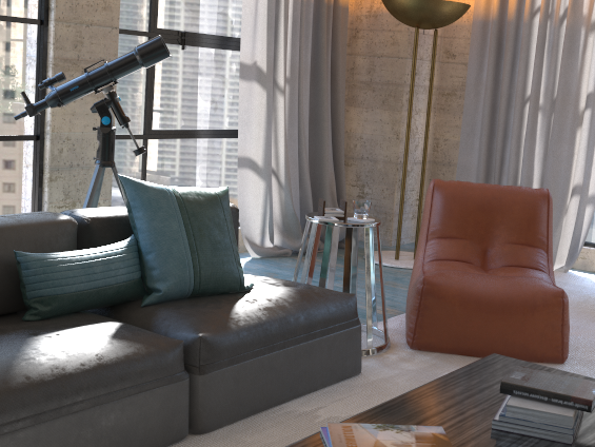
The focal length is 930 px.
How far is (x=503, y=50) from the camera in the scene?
274 inches

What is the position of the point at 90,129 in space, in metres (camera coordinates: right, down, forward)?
(-1.18, -0.54, 5.38)

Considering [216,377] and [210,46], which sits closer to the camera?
[216,377]

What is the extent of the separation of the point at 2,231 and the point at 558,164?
4.40 meters

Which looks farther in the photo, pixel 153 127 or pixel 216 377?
pixel 153 127

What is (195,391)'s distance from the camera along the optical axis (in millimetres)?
3240

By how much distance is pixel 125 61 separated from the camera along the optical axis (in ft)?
15.1

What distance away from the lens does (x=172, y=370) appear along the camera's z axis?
3.11 meters

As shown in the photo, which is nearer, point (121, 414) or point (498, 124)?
point (121, 414)

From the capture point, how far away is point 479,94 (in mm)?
7055

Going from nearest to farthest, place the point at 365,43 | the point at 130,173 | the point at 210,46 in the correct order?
1. the point at 130,173
2. the point at 210,46
3. the point at 365,43

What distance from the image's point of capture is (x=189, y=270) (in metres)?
3.53

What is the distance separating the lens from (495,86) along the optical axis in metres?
6.95

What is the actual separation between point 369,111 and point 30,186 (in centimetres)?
295

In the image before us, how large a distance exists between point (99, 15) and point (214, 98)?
116cm

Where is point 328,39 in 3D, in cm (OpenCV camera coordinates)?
(22, -134, 676)

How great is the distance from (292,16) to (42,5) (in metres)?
1.91

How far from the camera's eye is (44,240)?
3351 mm

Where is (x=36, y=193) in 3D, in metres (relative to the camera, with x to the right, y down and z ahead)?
(-1.44, -0.17, 5.24)

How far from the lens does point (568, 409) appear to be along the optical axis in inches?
102

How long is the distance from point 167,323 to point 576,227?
406 cm

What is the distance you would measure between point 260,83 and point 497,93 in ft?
6.22

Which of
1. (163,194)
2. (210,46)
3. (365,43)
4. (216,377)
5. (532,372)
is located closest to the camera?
(532,372)
